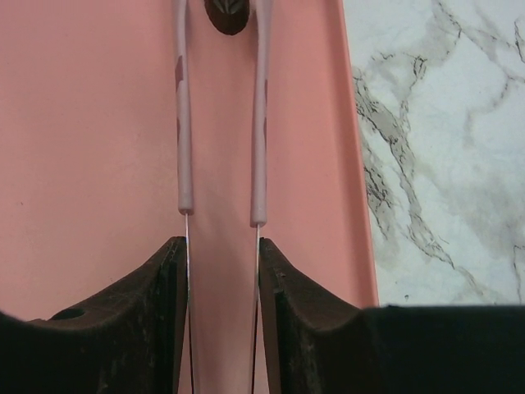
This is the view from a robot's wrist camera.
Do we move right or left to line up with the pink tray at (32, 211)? left
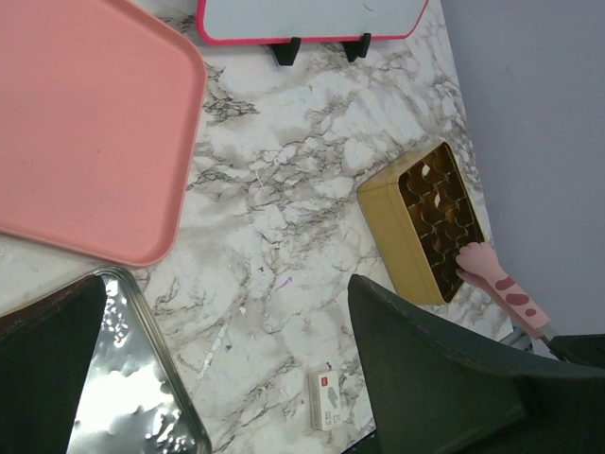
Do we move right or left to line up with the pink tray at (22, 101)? left
